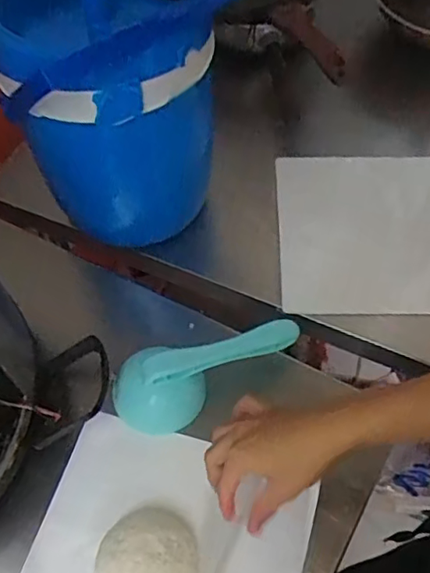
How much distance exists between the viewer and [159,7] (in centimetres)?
57.4

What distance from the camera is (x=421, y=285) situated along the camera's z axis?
0.682m

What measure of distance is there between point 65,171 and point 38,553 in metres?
0.404

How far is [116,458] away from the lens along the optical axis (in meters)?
0.579

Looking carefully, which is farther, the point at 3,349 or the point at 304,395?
the point at 304,395

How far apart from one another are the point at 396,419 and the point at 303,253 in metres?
0.328

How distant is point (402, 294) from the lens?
67.8cm

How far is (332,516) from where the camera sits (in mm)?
536

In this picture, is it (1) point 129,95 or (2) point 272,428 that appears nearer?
(2) point 272,428

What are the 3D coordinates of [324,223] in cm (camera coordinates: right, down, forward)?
(14.0, -7.9, 74.4)

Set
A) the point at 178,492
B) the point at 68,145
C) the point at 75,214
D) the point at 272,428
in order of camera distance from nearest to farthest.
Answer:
the point at 272,428
the point at 178,492
the point at 68,145
the point at 75,214

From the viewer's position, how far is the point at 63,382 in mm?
631

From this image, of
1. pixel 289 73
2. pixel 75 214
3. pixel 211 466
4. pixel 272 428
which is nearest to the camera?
pixel 272 428

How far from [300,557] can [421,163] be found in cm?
54.4

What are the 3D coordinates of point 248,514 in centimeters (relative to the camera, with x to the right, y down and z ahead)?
(2.8, 19.4, 47.2)

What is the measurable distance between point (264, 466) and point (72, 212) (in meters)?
0.415

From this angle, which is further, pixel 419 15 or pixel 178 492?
pixel 419 15

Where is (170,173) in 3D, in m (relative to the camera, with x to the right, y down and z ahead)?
(-0.052, -0.131, 0.689)

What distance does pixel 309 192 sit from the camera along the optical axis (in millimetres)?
780

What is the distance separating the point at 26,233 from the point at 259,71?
1.487 ft

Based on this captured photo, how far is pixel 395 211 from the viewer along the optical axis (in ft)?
2.524

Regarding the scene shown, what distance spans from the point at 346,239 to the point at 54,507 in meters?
0.459

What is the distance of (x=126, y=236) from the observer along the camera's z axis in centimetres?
73.5
